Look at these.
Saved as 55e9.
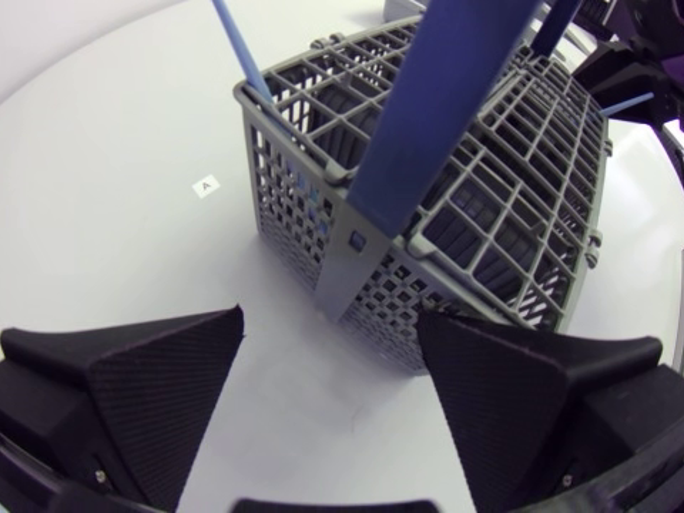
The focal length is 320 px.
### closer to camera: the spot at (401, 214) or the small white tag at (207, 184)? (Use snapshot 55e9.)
The spot at (401, 214)

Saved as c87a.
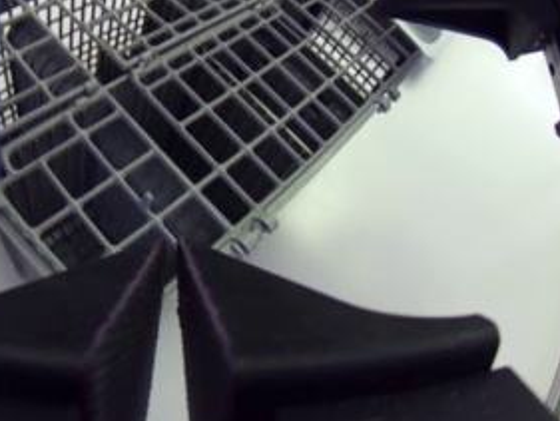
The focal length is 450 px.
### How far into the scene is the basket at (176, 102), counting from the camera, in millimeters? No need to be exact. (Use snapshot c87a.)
171 millimeters

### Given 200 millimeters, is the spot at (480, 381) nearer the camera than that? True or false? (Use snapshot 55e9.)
True

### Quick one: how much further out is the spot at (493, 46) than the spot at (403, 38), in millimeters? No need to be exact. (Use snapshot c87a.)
298 millimeters

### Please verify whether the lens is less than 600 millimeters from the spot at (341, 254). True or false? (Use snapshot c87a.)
True

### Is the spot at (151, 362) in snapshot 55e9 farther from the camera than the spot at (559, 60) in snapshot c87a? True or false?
False

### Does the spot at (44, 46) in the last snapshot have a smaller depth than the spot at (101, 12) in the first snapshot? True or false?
True

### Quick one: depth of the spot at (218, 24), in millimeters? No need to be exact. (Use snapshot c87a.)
182 millimeters

